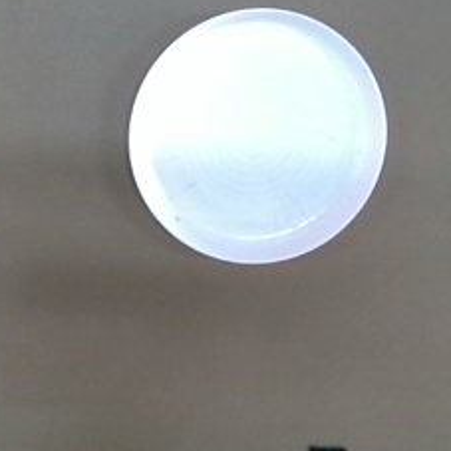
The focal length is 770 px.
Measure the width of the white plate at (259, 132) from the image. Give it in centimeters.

18.5 cm wide.

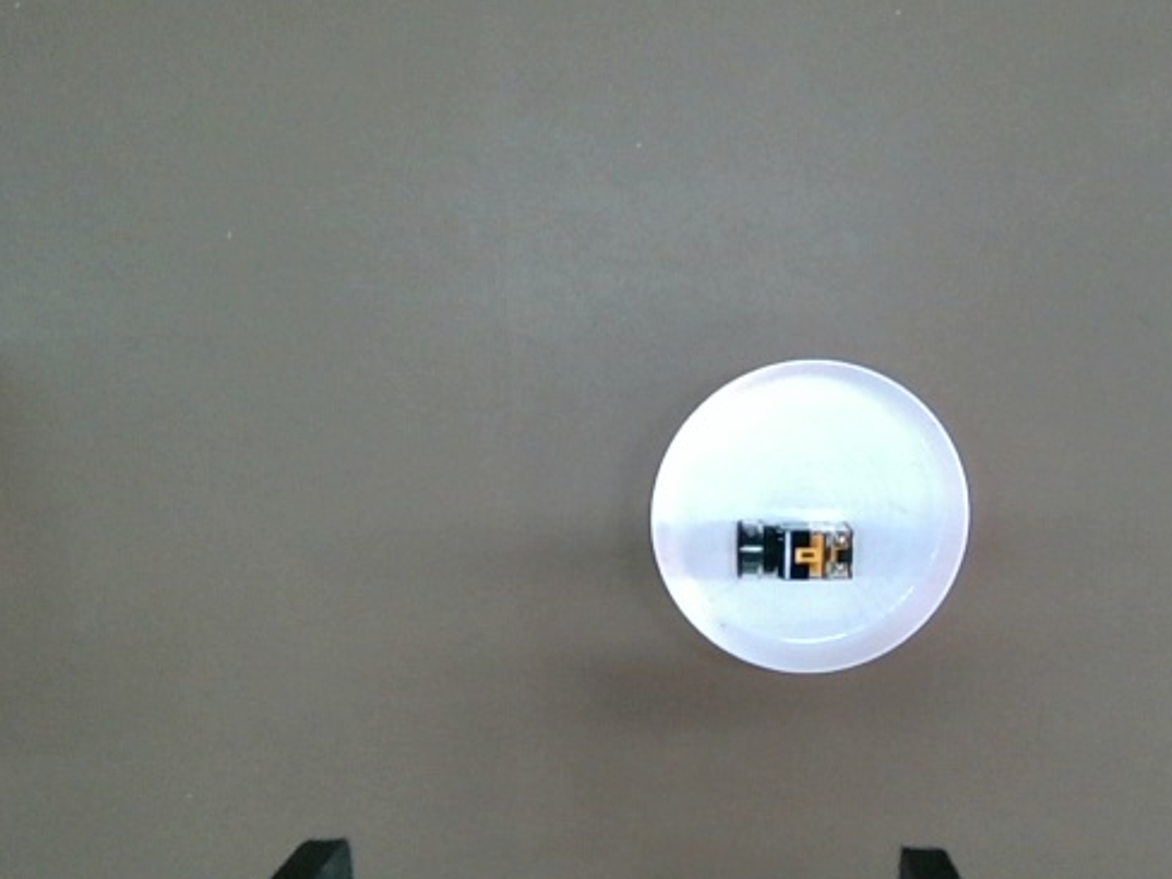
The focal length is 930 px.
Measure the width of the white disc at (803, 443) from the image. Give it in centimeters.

18.5 cm wide.

